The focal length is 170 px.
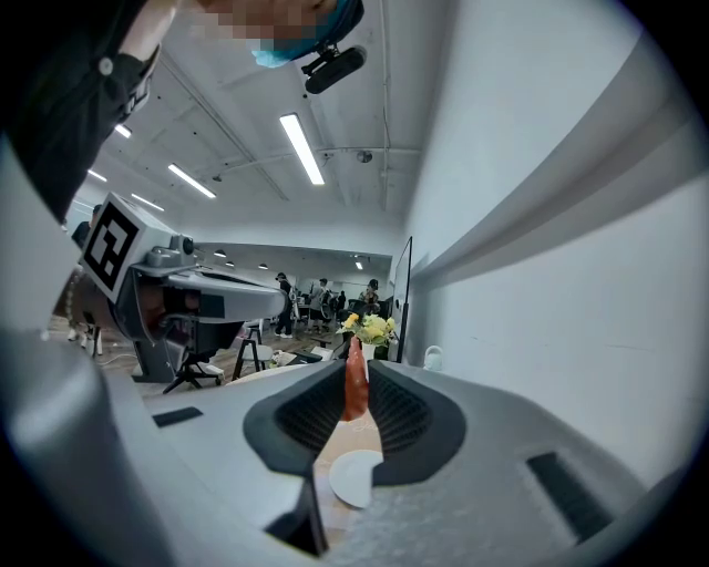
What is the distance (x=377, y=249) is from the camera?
10.781ft

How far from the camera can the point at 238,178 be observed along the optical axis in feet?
10.12

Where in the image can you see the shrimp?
(355, 382)

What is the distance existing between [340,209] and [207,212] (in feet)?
15.13

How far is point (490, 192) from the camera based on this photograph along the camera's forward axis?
48.1cm

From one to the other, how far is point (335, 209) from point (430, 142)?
2.55 metres

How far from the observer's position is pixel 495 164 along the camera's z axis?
423 mm

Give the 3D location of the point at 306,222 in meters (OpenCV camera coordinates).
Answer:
(-1.115, -1.322, 3.596)

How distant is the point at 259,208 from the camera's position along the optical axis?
3851 mm

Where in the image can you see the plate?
(351, 480)

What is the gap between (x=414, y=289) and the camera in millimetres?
2418

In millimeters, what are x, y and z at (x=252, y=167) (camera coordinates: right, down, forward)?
(-2132, -2323, 2745)

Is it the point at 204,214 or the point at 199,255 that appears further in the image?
the point at 199,255

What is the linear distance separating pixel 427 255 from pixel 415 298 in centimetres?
106.3

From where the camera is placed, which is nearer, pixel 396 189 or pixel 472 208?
pixel 472 208

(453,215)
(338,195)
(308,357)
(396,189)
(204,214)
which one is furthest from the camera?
(204,214)

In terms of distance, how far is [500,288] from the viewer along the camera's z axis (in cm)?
60.5

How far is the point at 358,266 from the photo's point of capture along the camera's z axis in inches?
184.25

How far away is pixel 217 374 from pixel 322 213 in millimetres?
3445
